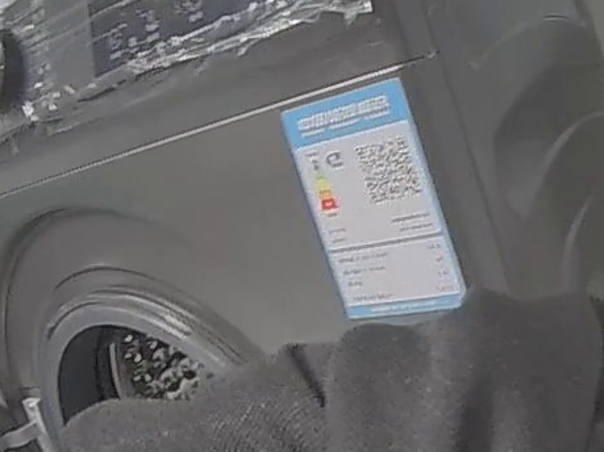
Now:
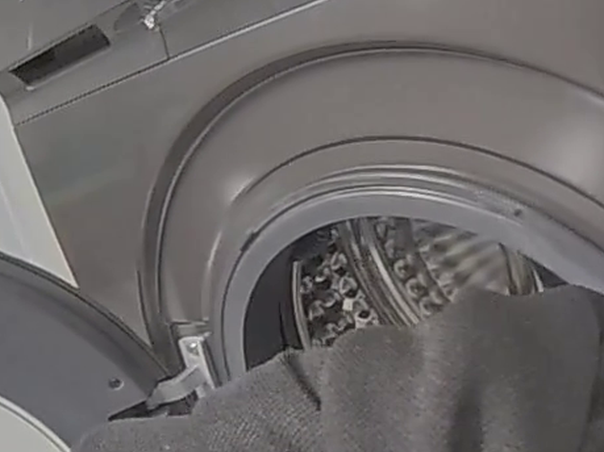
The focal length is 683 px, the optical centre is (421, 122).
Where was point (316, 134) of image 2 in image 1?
[80, 262]
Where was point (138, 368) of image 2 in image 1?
out of view
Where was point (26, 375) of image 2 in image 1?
out of view
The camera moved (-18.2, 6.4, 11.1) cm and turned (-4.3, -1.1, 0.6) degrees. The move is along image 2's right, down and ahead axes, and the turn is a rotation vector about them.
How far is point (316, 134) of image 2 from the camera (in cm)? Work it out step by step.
Same point in image 1: (80, 262)
Lens distortion: too large to triangulate
Estimated depth ≈ 35.9 cm
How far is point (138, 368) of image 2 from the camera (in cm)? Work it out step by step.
Same point in image 1: out of view, so can't triangulate
Estimated depth ≈ 43.6 cm
